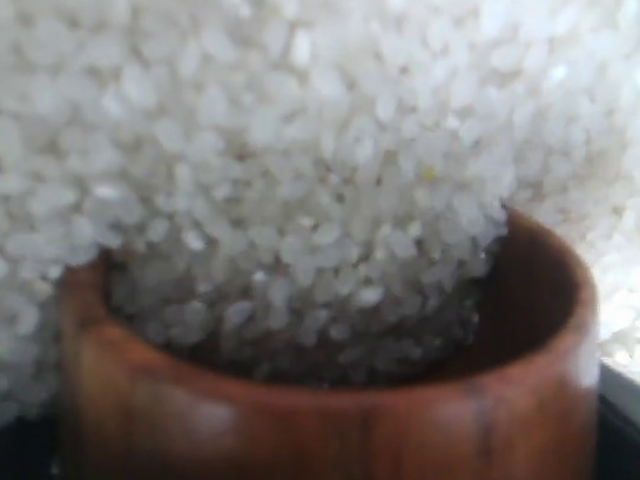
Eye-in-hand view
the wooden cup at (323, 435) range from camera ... 5.9 cm
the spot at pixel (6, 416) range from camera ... 7.9 cm
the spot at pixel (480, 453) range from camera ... 6.3 cm
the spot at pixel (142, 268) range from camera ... 8.1 cm
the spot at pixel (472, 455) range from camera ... 6.3 cm
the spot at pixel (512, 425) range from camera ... 6.4 cm
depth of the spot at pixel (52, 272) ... 7.5 cm
